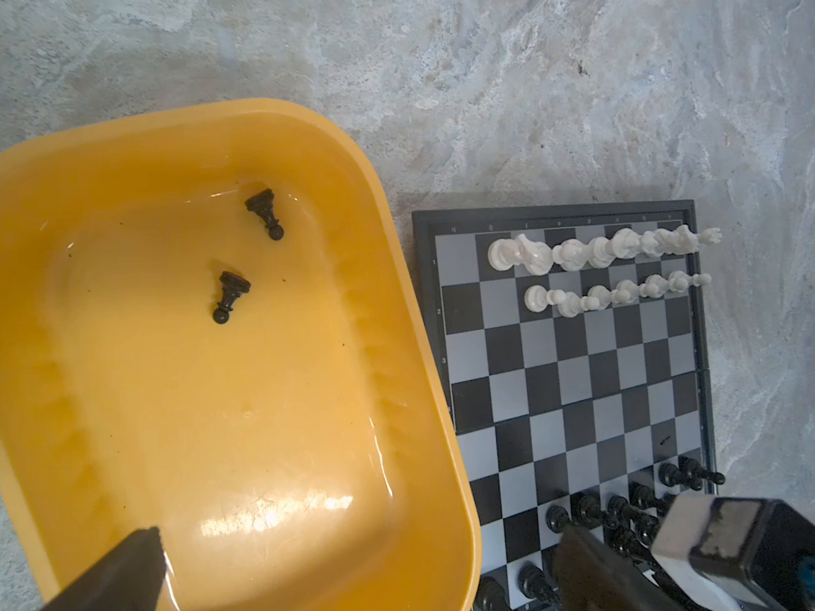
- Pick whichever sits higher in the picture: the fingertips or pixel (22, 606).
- The fingertips.
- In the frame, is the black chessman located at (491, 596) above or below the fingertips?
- Below.
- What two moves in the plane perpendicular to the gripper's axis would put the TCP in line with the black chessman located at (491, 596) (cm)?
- Right 8.2 centimeters, down 17.1 centimeters.
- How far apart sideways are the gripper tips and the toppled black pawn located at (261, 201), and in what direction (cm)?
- Left 5.0 centimeters.
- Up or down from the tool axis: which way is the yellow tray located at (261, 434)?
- Down.
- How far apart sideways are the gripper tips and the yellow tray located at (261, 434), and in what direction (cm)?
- Left 5.1 centimeters.
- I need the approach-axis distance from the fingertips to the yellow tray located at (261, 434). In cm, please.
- 11.5 centimeters.
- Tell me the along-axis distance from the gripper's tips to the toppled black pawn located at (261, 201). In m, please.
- 0.164 meters.
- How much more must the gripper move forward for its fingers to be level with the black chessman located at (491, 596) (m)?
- 0.091 meters.
